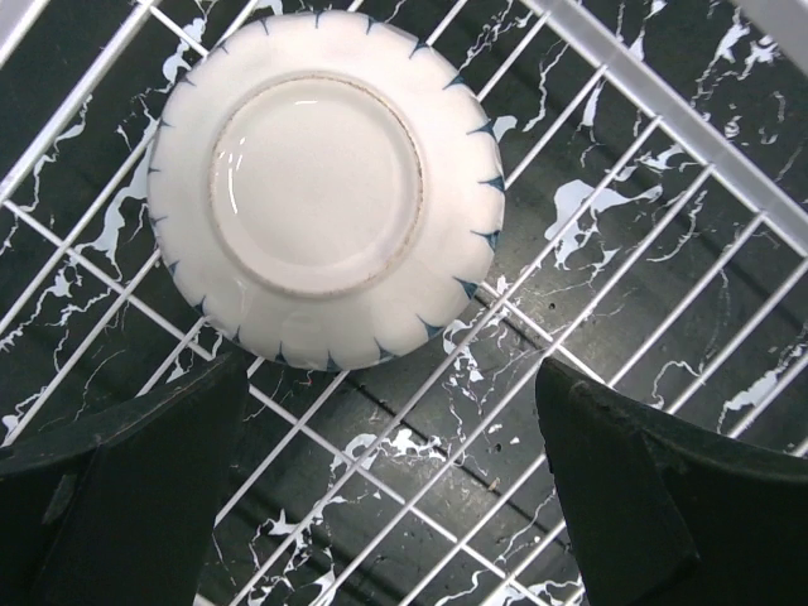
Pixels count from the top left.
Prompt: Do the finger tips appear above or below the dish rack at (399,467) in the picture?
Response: Above.

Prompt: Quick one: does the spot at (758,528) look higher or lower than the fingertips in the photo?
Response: Lower.

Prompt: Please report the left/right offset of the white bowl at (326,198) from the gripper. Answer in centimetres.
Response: Left by 1.7 cm.

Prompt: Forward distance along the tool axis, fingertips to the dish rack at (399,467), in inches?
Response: 0.4 in.

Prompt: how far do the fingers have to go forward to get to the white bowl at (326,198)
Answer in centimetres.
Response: 2.7 cm.

